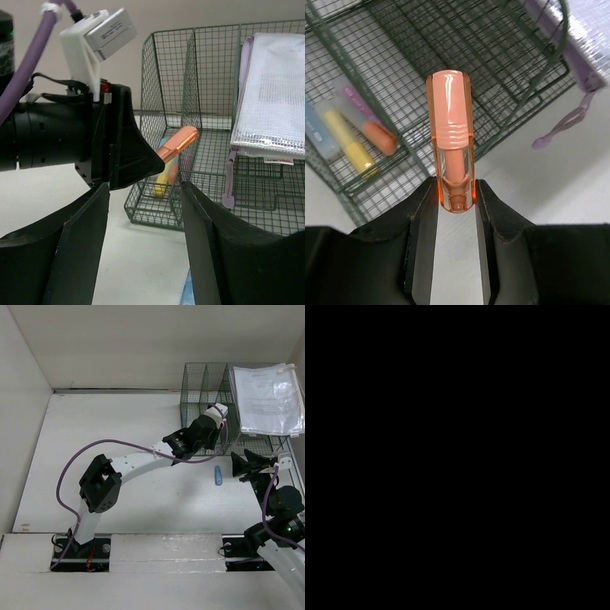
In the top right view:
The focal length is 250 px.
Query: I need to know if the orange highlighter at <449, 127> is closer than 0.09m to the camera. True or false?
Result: False
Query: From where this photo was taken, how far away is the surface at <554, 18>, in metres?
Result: 0.128m
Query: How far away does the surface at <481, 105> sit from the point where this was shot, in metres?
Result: 0.362m
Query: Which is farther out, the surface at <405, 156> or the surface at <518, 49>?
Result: The surface at <518, 49>
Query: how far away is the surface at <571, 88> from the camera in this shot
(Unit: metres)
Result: 0.384m
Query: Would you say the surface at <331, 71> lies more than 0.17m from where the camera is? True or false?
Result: True
